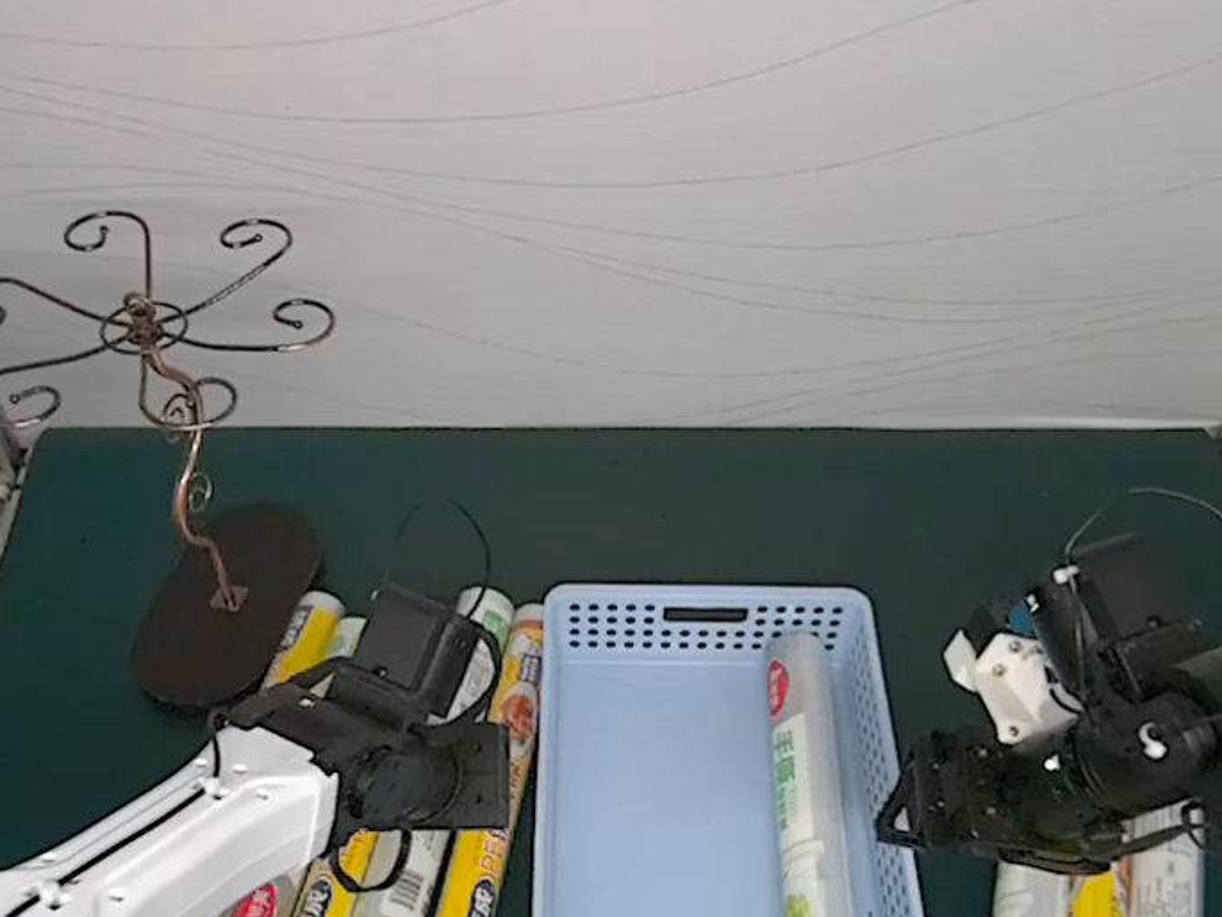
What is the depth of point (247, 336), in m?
0.859
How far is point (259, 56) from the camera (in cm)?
96.4
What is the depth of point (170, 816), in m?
0.548
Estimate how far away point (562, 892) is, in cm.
93.2
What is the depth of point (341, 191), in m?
1.068
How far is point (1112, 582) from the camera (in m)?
0.619
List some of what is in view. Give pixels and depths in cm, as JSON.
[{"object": "brown metal hook stand", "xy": [150, 332], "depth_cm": 85.8}]
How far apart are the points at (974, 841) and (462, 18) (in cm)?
67.3
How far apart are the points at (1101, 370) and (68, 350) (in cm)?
90.3
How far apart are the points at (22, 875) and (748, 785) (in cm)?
60.5
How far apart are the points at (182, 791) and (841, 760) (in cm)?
55.8
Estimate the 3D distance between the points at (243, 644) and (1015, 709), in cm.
62.3
